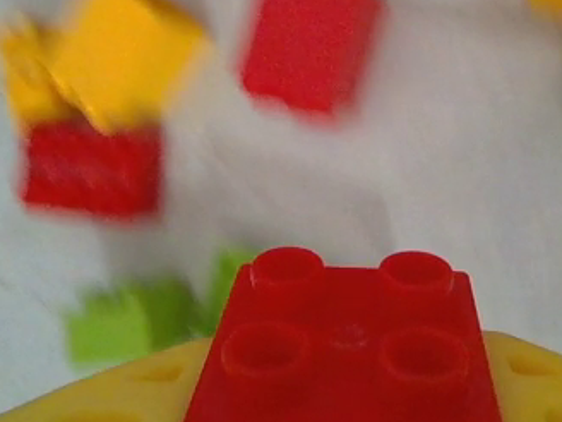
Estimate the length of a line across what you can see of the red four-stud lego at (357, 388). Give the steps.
Actual span ≈ 2.9 cm
Endpoints: (196, 388), (494, 388)
Span in the image = 494 - 196 = 298 px
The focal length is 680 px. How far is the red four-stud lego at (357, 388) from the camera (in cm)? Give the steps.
Depth = focal length × actual span / span in the image = 680 × 2.9 / 298 = 6.6 cm
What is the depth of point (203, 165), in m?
0.237
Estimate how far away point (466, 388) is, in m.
0.063
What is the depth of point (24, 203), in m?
0.235
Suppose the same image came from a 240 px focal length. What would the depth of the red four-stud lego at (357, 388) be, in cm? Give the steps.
Depth = focal length × actual span / span in the image = 240 × 2.9 / 298 = 2.3 cm
